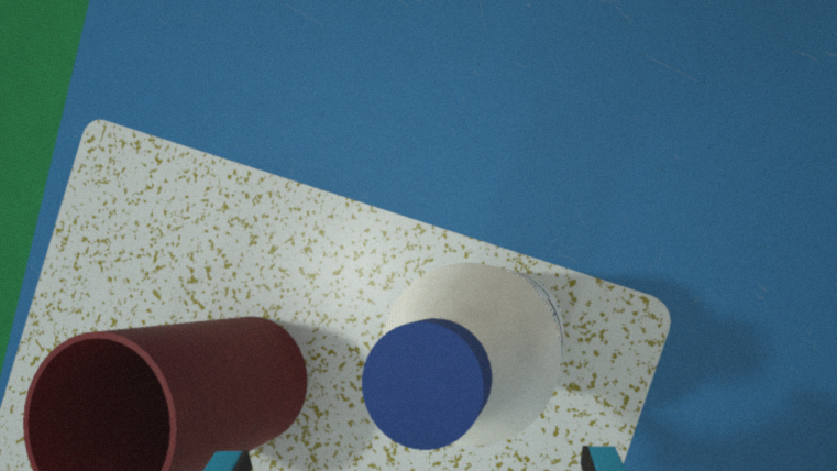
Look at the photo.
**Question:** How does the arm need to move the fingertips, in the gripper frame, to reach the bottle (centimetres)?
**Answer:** right by 0.9, up by 2.9 and back by 0.1

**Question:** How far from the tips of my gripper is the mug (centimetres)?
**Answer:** 23.5

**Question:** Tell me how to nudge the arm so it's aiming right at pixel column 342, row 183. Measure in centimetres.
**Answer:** left by 6.1 and up by 1.2

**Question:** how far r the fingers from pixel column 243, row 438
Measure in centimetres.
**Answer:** 17.6

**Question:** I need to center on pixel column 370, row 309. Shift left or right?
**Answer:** left

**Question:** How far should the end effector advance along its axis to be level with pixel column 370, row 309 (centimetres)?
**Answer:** 17.7

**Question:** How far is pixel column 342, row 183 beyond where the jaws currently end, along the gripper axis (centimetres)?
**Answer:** 21.9

